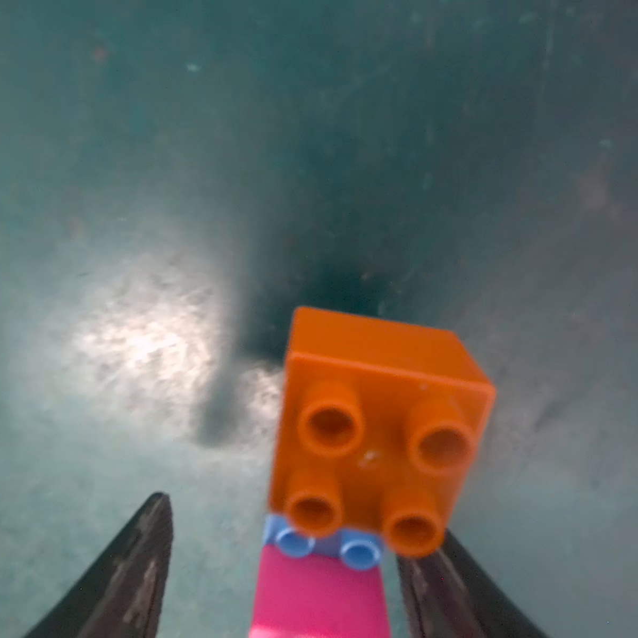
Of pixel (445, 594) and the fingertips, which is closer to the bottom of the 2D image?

pixel (445, 594)

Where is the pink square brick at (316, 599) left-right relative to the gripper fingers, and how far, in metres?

0.009 right

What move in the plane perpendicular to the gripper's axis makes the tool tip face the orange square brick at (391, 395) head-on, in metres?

0.018 right, 0.053 up

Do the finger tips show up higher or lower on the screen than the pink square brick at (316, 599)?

higher

